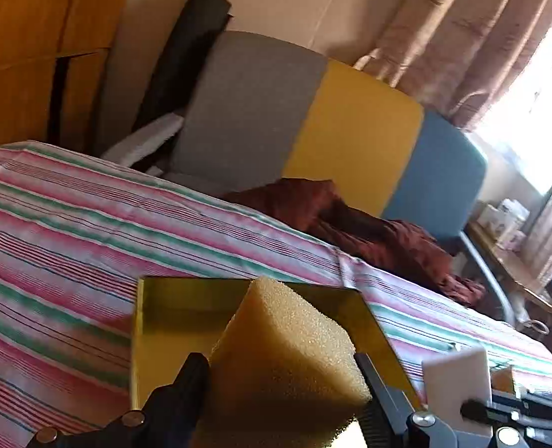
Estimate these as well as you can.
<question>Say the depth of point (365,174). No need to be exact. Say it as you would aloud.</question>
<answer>one hundred two centimetres</answer>
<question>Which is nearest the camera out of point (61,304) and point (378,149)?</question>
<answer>point (61,304)</answer>
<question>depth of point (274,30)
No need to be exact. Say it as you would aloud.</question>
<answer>one hundred six centimetres</answer>
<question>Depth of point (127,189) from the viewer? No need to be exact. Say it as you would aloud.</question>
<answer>forty-nine centimetres</answer>
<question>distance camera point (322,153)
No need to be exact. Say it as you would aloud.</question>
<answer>one hundred centimetres</answer>
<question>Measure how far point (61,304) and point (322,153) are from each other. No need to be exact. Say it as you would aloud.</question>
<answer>eighty-nine centimetres</answer>
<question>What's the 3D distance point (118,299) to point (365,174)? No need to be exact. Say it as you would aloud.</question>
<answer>ninety centimetres</answer>
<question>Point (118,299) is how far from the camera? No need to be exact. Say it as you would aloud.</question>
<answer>thirty-one centimetres</answer>
